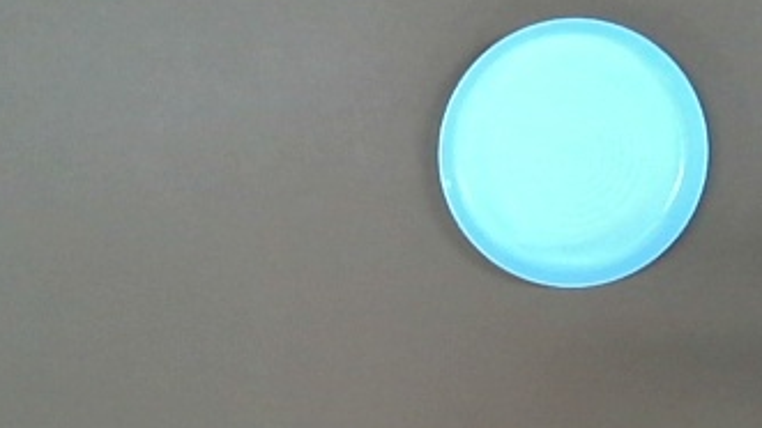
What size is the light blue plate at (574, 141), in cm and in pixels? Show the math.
True size ≈ 18.7 cm
Edges: (438, 153), (707, 153)
Apparent size = 707 - 438 = 269 px
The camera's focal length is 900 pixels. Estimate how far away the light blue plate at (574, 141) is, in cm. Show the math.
Distance = focal length * true size / apparent size = 900 * 18.7 / 269 = 62.6 cm
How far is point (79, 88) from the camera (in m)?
0.642
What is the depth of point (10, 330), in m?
0.666
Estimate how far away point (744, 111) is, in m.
0.629
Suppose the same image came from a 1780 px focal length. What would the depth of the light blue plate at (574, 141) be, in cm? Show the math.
Distance = focal length * true size / apparent size = 1780 * 18.7 / 269 = 123.7 cm
